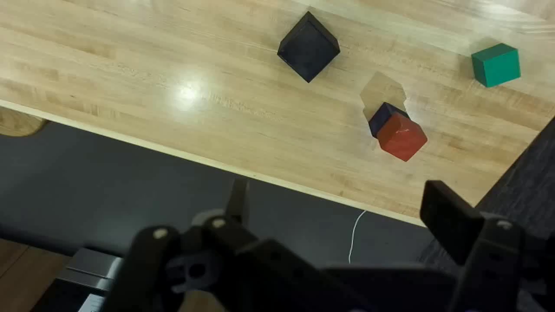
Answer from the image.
Question: Need to know how much deeper the desk near (130, 82) is than the surface at (132, 254). Roughly is fine.
Answer: 0.50 m

Question: Tell me: the surface at (161, 159) or the surface at (340, 179), which is nearer the camera?
Answer: the surface at (340, 179)

Question: Pick the nearer of the surface at (41, 212) and the surface at (506, 105).
Answer: the surface at (506, 105)

Question: The surface at (477, 117) vs the surface at (537, 201): is the first one farther from the camera? (Y/N)
Answer: N

Question: How far do you reckon the surface at (340, 179) is from the desk near (130, 82)? Roughly is fine.
Answer: 0.45 m

